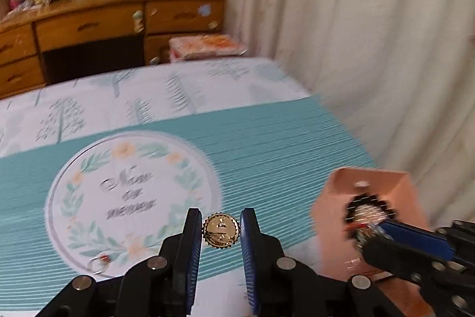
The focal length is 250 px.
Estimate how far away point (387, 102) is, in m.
0.40
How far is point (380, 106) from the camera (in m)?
0.42
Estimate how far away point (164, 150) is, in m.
0.31
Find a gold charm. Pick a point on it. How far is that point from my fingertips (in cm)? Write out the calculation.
Where the fingertips would meet: at (216, 219), depth ≈ 13.1 cm
Gold charm: at (221, 227), depth ≈ 12.4 cm
Forward = object depth - fingertip depth = 12.4 - 13.1 = -0.7 cm
Right of the fingertips ≈ 0.2 cm
Down from the fingertips ≈ 0.3 cm
Distance = sqrt(forward^2 + right^2 + down^2) = sqrt((-0.7)^2 + 0.2^2 + 0.3^2) = 0.8 cm
